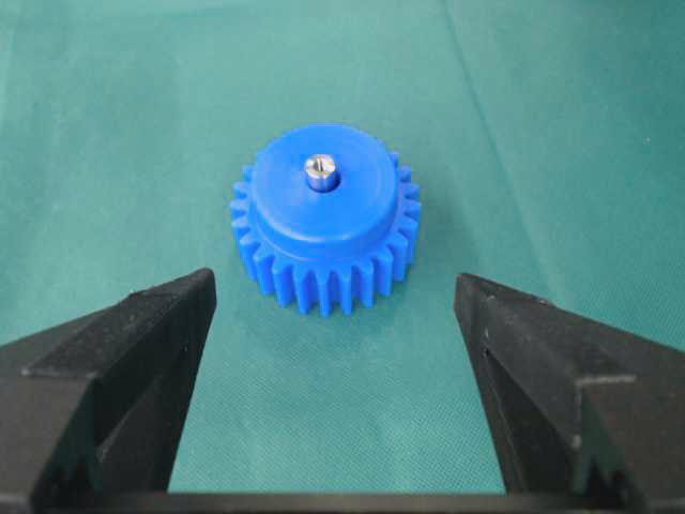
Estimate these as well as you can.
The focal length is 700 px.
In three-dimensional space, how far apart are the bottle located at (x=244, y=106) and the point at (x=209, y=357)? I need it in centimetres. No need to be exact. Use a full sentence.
I can't answer that: there isn't a bottle in the photo.
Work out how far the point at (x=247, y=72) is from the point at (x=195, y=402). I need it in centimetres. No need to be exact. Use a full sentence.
As the crow flies, the point at (x=247, y=72) to the point at (x=195, y=402) is 18 centimetres.
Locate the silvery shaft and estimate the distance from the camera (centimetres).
(x=319, y=165), 28 centimetres
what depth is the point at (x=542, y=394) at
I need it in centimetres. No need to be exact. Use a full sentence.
The z-distance from the camera to the point at (x=542, y=394) is 11 centimetres.
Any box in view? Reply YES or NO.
NO
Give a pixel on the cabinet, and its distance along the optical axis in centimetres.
I don't see a cabinet.
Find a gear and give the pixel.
(x=326, y=214)
